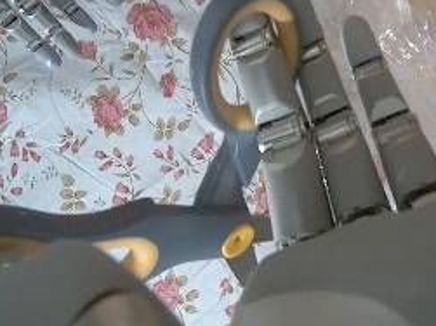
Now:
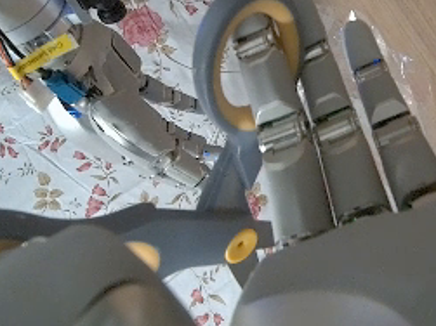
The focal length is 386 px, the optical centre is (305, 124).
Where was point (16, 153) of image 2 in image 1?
[39, 157]
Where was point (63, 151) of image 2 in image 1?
[84, 152]
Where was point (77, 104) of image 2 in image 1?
moved
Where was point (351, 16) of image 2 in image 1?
out of view
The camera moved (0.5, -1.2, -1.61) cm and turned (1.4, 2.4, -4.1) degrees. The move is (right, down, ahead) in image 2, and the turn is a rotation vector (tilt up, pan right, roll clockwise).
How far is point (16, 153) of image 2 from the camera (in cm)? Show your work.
Same point in image 1: (39, 157)
Lens distortion: small
Without the rotation = (39, 157) rotated by (-1.4, -2.4, 4.1) degrees = (12, 147)
Disparity in y = 147 - 153 = -6 px, too small to triangulate
Depth by eye ≈ 71.0 cm
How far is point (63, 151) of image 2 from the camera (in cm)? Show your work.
Same point in image 1: (84, 152)
Lens distortion: small
Without the rotation = (84, 152) rotated by (-1.4, -2.4, 4.1) degrees = (60, 145)
Disparity in y = 145 - 151 = -6 px, too small to triangulate
Depth by eye ≈ 71.6 cm
